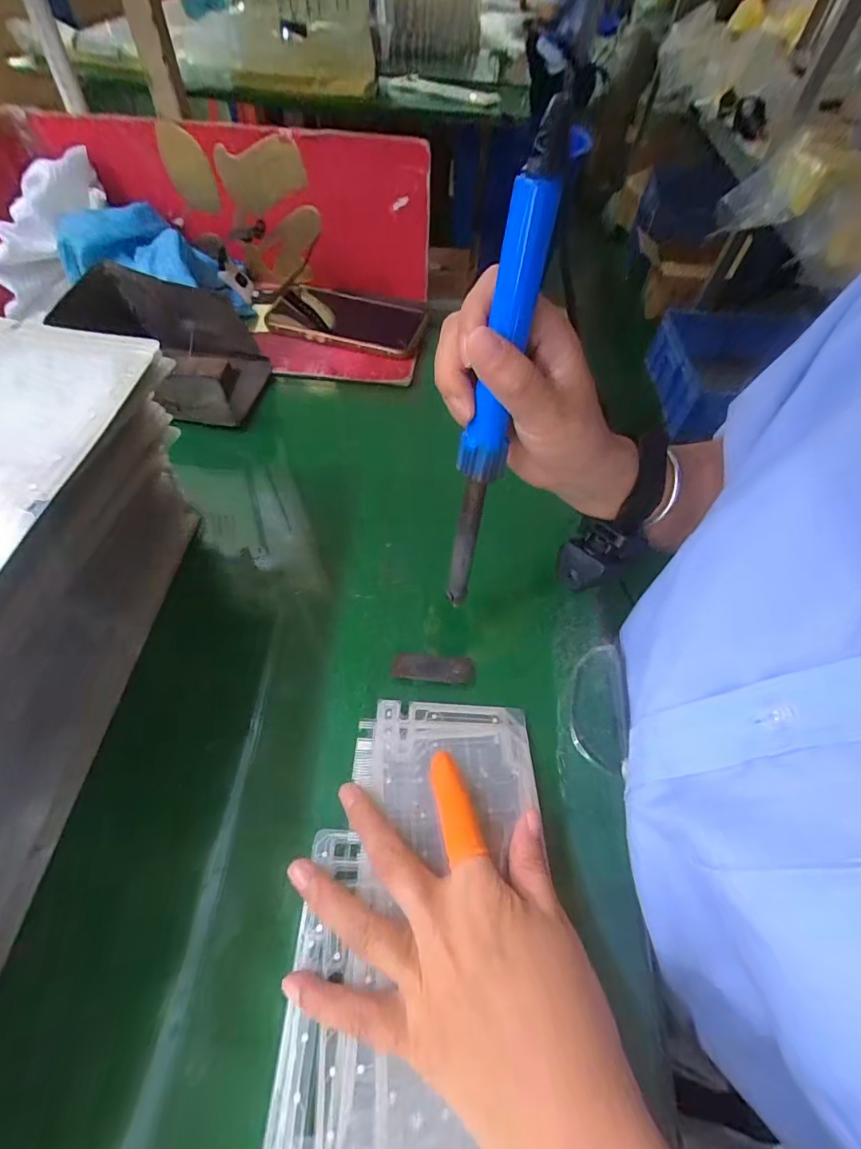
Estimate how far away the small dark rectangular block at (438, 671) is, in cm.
31.5
